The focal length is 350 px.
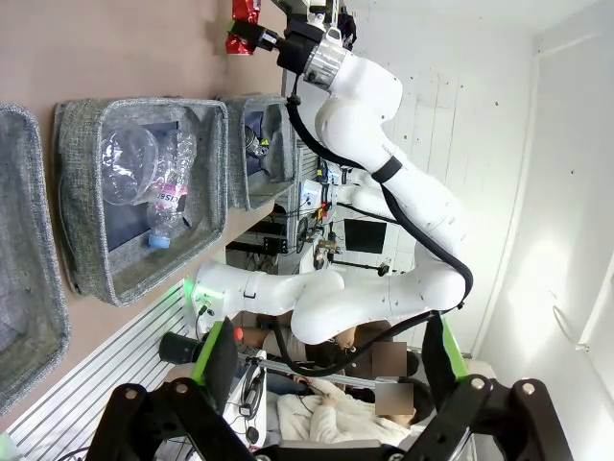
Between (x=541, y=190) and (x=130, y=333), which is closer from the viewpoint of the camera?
(x=130, y=333)

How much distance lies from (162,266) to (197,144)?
0.703 ft

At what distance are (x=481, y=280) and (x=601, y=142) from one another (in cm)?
218.1

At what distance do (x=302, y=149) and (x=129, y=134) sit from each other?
65.05 inches

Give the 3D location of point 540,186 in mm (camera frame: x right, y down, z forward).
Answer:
(2111, -450, 2692)

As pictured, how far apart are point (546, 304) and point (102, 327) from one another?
2983 mm

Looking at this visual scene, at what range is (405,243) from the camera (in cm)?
363.3

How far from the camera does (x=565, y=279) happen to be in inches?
82.97

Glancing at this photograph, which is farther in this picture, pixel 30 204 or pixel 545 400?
pixel 30 204

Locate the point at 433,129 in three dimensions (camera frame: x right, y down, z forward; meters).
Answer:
(1.227, -1.067, 3.234)

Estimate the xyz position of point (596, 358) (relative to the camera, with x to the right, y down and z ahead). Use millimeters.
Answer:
(1804, 775, 1557)

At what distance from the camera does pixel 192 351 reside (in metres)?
0.800

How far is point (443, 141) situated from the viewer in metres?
3.245

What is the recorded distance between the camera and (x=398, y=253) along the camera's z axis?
12.074ft

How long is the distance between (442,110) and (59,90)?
3.462 m

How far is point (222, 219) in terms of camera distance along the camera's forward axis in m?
0.572

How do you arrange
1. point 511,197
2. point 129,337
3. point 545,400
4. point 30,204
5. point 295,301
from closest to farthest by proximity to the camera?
1. point 545,400
2. point 30,204
3. point 129,337
4. point 295,301
5. point 511,197

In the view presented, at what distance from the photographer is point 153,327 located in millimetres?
753

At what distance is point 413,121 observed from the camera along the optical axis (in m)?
3.262

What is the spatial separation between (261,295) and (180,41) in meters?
0.630

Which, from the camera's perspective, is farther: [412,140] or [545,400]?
[412,140]

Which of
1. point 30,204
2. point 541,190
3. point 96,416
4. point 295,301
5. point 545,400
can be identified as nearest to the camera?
point 545,400

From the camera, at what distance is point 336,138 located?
54.5 centimetres
